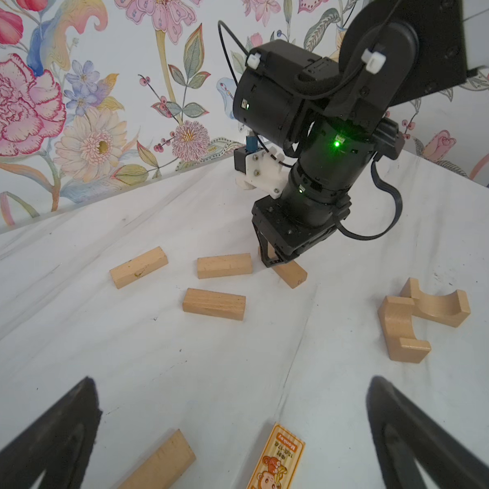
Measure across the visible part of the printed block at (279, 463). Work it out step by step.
Physical span ≈ 2.9 cm
Endpoints: (261, 455), (295, 470)
Span in pixels = √((295 − 261)² + (470 − 455)²) = 37 px
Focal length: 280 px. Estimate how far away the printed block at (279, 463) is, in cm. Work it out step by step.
Depth = focal length × physical span / span in pixels = 280 × 2.9 / 37 = 21.9 cm
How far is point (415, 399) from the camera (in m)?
0.269
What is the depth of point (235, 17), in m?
0.529
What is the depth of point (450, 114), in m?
0.591
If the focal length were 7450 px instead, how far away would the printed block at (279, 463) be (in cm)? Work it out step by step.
Depth = focal length × physical span / span in pixels = 7450 × 2.9 / 37 = 583.9 cm
